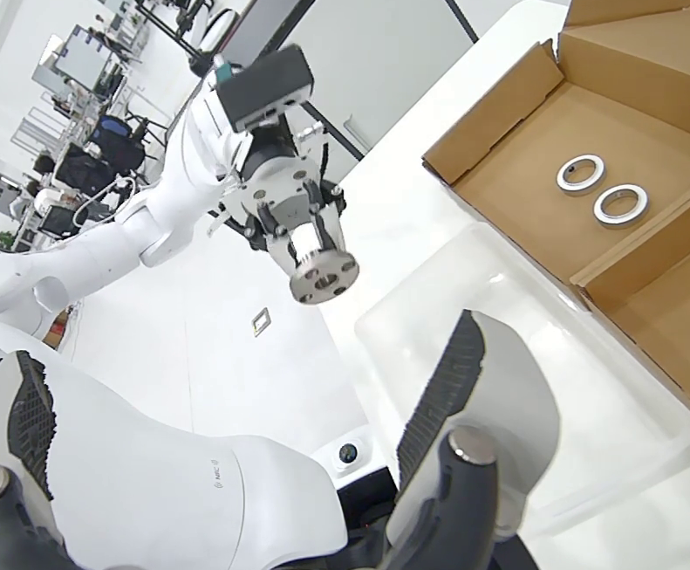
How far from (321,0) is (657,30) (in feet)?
1.912

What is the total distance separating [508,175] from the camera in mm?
653

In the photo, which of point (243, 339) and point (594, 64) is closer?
point (594, 64)

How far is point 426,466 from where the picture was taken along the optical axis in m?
0.080

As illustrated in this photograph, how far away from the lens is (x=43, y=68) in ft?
12.299

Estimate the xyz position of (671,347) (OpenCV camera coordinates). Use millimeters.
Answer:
(299, 58, 434)

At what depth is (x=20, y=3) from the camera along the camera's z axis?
3.806 meters

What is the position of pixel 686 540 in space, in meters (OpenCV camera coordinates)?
(0.278, 0.206, 0.359)

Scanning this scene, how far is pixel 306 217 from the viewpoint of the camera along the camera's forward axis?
356 mm

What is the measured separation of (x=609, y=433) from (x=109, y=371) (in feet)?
11.765

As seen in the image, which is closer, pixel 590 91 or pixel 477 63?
pixel 590 91

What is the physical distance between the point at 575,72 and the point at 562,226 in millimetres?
234

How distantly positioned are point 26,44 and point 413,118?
17.043ft

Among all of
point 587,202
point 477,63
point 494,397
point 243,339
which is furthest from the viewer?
point 243,339

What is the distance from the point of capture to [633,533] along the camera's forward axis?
0.382 meters

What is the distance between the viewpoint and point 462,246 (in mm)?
587

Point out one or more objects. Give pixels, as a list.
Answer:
- rings [621, 202]

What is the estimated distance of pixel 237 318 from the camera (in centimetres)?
237.2
